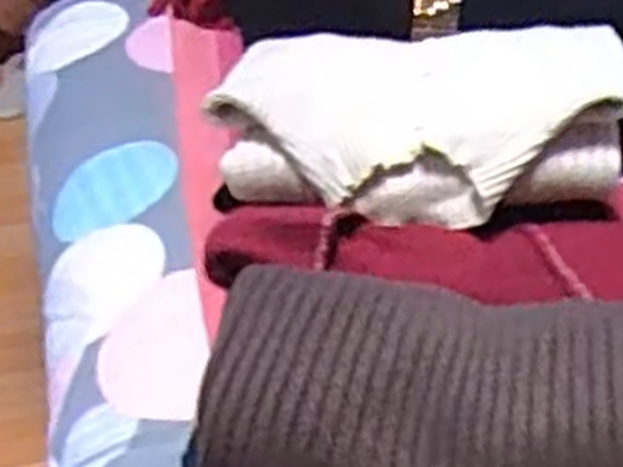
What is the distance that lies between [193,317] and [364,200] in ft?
0.427

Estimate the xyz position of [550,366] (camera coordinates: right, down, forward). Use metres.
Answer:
(0.113, 0.063, 0.516)

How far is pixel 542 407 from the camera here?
0.511 metres

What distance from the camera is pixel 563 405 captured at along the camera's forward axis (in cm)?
50.9

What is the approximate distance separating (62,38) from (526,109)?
48.5 centimetres

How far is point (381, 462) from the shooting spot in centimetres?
52.4

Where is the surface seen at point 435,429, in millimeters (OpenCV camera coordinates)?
(59, 93, 520)

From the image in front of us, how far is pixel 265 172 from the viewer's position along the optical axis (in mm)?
708

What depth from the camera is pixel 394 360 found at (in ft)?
1.723

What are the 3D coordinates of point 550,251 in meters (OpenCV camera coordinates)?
(0.143, 0.010, 0.654)

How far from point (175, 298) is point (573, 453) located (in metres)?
0.309

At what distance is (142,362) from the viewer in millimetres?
702

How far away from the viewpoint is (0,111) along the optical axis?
221.3 cm

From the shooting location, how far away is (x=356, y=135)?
694 mm

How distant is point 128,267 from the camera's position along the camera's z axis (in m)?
0.768
